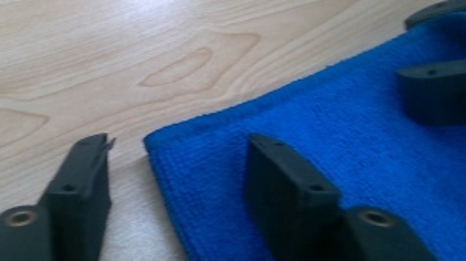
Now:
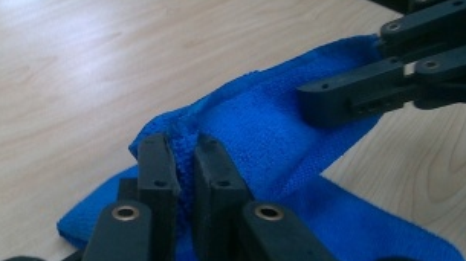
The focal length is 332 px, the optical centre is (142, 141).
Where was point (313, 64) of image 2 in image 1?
moved
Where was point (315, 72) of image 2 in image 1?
moved
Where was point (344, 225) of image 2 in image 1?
out of view
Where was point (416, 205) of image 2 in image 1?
out of view
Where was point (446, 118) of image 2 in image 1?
out of view
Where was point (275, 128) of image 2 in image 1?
moved
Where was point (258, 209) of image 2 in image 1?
on the gripper
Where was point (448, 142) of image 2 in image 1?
out of view
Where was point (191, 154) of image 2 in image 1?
on the gripper
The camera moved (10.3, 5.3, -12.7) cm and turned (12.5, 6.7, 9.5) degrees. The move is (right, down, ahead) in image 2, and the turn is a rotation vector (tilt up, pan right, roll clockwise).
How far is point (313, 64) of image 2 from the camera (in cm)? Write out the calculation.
In image 1: it moved, so can't triangulate
Depth ≈ 13.6 cm
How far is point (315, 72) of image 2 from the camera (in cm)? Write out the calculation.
In image 1: it moved, so can't triangulate
Depth ≈ 13.7 cm
